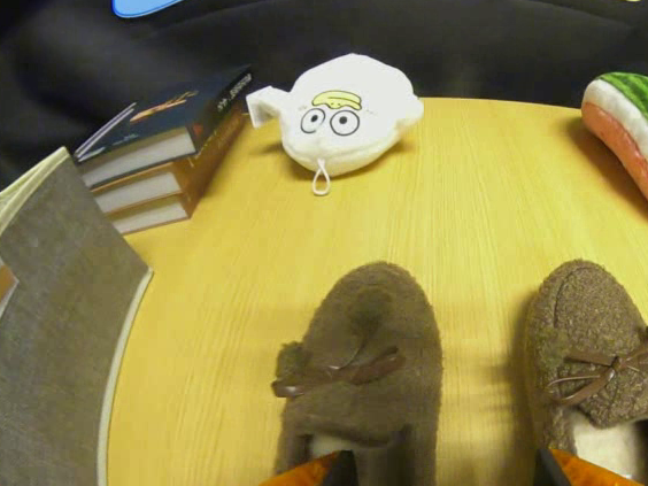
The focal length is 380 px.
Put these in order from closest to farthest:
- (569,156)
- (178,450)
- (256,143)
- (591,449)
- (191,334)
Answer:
(591,449) < (178,450) < (191,334) < (569,156) < (256,143)

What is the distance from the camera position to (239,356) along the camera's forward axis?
26.1 cm

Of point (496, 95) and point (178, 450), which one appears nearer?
point (178, 450)

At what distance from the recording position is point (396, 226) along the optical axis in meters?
0.33

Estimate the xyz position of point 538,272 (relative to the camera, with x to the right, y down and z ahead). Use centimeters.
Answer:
(16.3, 2.3, 25.4)

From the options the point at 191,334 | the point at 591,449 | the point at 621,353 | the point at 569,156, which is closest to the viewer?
the point at 591,449

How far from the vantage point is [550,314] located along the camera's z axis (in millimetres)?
170

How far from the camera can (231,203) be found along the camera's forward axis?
43.1 cm

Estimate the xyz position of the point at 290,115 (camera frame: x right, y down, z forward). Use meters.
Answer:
(-0.046, -0.157, 0.388)

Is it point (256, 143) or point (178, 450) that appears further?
point (256, 143)

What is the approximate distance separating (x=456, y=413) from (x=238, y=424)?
0.14 metres

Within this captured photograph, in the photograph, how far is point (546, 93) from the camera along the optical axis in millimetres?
621

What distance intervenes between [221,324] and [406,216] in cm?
19.2

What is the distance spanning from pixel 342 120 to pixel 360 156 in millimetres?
49

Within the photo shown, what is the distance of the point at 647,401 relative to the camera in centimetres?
10.5

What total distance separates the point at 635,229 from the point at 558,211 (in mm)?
82

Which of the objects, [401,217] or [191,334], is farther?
[401,217]

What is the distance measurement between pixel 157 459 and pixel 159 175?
0.30 m

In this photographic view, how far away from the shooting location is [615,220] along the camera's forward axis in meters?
0.28

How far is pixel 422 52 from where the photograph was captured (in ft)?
2.02

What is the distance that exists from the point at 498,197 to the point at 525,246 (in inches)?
3.11

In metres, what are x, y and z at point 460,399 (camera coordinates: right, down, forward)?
(0.077, 0.107, 0.195)

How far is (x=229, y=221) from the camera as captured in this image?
403mm
